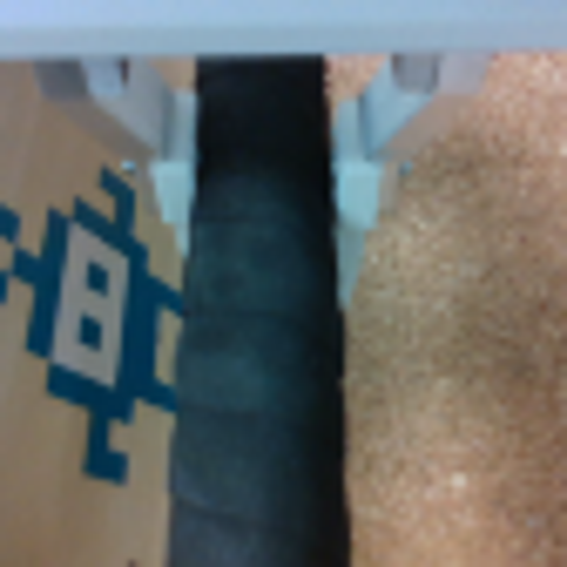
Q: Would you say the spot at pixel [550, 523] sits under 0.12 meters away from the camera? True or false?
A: false
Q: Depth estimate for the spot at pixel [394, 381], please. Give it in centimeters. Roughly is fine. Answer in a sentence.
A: Relative to the camera, the spot at pixel [394, 381] sits at a depth of 27 centimeters.
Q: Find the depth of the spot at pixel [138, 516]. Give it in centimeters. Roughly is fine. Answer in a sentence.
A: The range from the camera to the spot at pixel [138, 516] is 16 centimeters.
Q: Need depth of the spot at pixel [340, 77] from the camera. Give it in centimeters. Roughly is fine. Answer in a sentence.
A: From where the picture was taken, the spot at pixel [340, 77] is about 34 centimeters away.
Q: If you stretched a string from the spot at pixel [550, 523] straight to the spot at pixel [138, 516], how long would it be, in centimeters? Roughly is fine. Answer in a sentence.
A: Going straight from the spot at pixel [550, 523] to the spot at pixel [138, 516] covers 14 centimeters.
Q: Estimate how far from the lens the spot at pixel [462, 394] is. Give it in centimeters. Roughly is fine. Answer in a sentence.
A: The depth of the spot at pixel [462, 394] is 26 centimeters.
